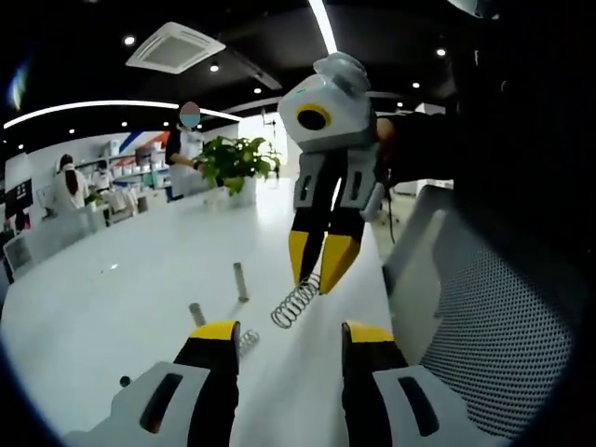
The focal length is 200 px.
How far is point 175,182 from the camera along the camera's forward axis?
140.8 cm

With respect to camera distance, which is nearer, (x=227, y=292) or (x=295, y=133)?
(x=295, y=133)

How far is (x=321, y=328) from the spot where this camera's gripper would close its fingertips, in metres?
0.108

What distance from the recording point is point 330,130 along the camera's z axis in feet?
0.481

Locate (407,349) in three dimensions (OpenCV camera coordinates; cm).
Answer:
(12.4, 13.2, 16.2)

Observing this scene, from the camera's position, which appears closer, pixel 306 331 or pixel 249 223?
pixel 306 331

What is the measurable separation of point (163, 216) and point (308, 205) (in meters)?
0.900

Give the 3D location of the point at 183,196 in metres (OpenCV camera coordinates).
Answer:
(-0.939, -0.281, 1.453)

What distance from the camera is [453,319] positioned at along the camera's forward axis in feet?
0.436

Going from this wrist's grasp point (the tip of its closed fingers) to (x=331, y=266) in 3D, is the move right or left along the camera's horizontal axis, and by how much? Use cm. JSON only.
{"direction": "right", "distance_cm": 2.3}

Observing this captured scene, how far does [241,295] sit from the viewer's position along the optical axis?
0.256 m

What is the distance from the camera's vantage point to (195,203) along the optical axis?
41.28 inches

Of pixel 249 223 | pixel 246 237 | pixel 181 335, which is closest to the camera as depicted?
pixel 181 335

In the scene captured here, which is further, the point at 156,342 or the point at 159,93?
the point at 159,93

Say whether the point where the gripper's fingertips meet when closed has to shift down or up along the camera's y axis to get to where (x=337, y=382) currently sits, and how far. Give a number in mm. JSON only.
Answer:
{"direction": "down", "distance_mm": 79}

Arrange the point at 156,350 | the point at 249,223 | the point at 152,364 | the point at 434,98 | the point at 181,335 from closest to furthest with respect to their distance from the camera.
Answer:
the point at 152,364 → the point at 156,350 → the point at 181,335 → the point at 249,223 → the point at 434,98

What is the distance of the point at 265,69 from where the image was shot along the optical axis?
9.089ft

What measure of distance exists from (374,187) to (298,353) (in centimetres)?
17.2

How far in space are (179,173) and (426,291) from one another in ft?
5.644

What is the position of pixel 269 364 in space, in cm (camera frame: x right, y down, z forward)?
(-2.5, 13.2, 15.9)

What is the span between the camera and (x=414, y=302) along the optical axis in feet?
0.682

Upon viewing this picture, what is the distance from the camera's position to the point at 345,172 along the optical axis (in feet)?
0.568

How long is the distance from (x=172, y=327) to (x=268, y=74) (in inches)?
168.24

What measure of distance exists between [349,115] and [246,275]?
0.931ft

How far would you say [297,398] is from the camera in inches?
4.82

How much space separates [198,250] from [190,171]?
127.2 cm

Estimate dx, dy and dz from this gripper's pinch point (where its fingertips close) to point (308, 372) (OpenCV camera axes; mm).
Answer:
(9, 75, 34)
